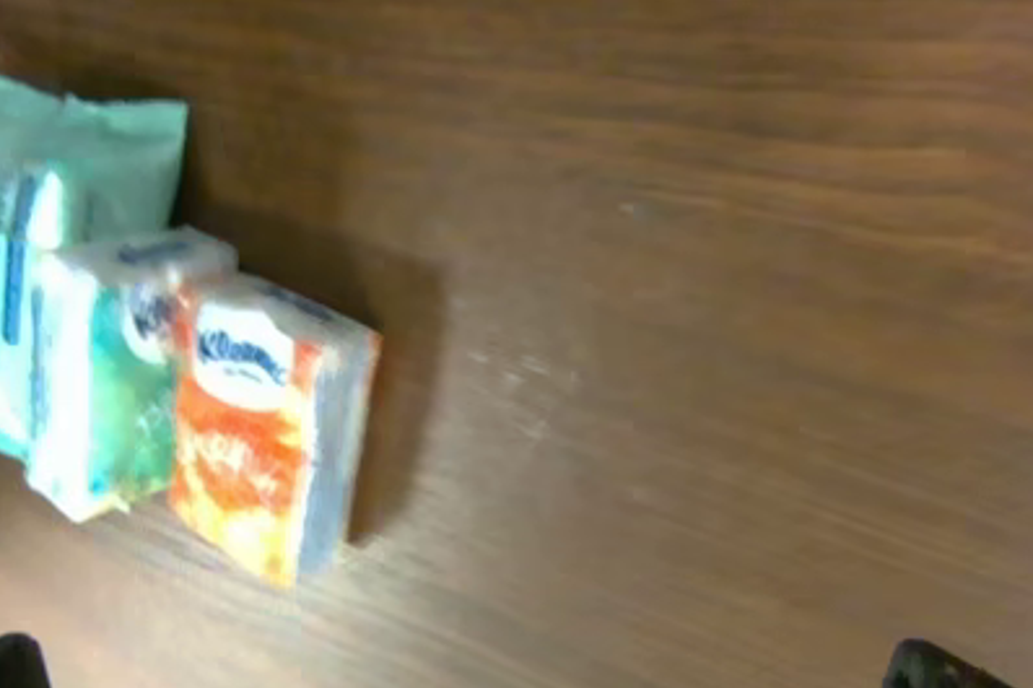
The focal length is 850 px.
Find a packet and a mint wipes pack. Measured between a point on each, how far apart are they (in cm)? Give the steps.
Packet: at (112, 284), depth ≈ 21.2 cm
Mint wipes pack: at (60, 159), depth ≈ 23.6 cm
Gap in the image plane ≈ 4.5 cm
Depth gap = 23.6 - 21.2 = 2.4 cm
Straight-line distance = √(gap in the image plane² + depth gap²) = √(4.5² + 2.4²) = 5.1 cm
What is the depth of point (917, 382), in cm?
15.5
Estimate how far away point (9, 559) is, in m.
0.372
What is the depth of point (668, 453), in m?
0.186
